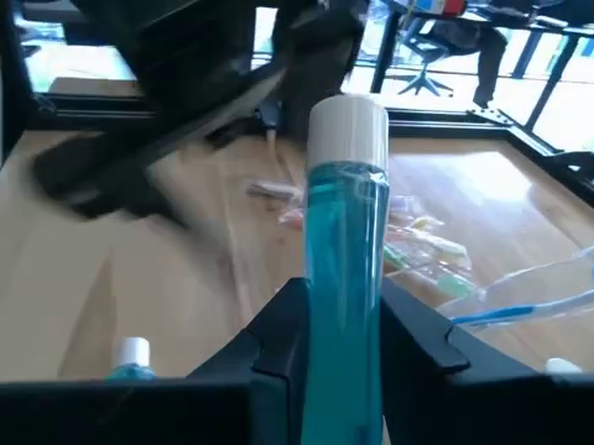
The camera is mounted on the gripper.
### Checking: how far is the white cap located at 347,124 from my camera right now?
98 millimetres

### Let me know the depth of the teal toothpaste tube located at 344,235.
89 millimetres

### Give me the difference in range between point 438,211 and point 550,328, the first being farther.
124 millimetres

